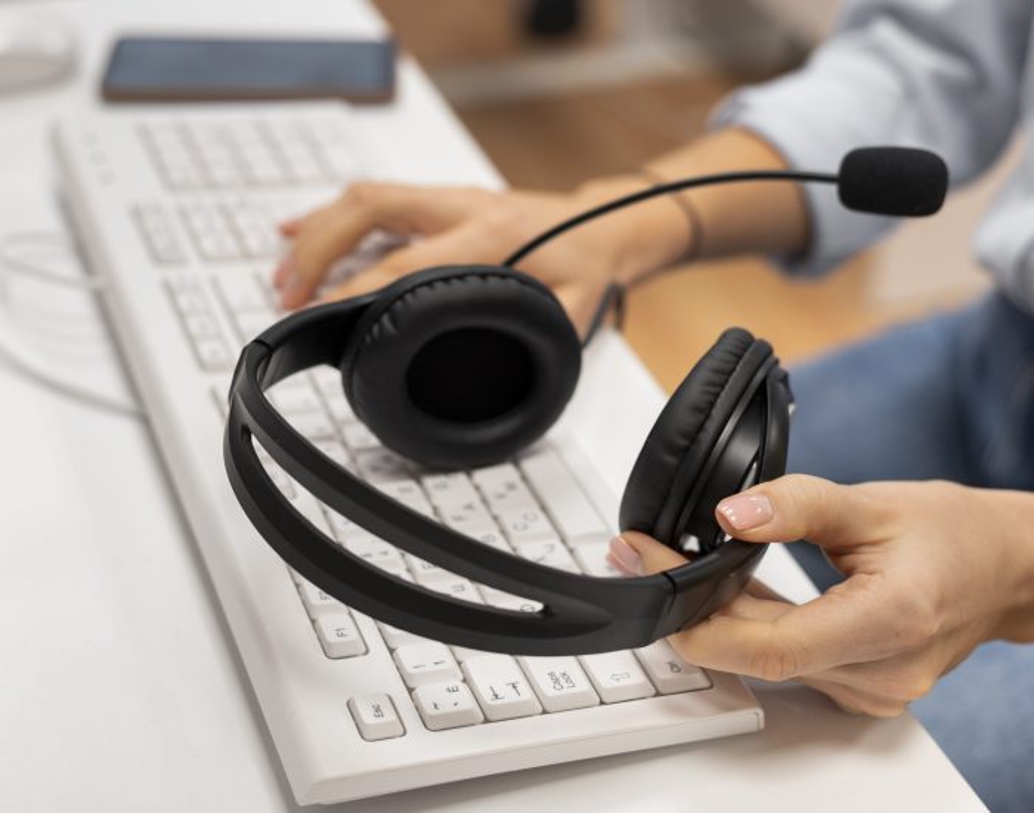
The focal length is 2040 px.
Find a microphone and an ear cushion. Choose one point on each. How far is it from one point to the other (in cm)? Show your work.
Microphone: at (853, 182), depth ≈ 69.9 cm
Ear cushion: at (463, 364), depth ≈ 65.8 cm
Offset in the image plane ≈ 14.7 cm
Depth offset = 69.9 − 65.8 = 4.1 cm
Total distance = √(offset in the image plane² + depth offset²) = √(14.7² + 4.1²) = 15.3 cm
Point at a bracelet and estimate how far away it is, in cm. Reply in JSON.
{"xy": [686, 210], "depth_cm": 83.5}
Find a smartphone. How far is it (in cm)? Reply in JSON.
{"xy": [250, 70], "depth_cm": 93.2}
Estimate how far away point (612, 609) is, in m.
0.564
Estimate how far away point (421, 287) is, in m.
0.640
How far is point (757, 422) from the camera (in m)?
0.601
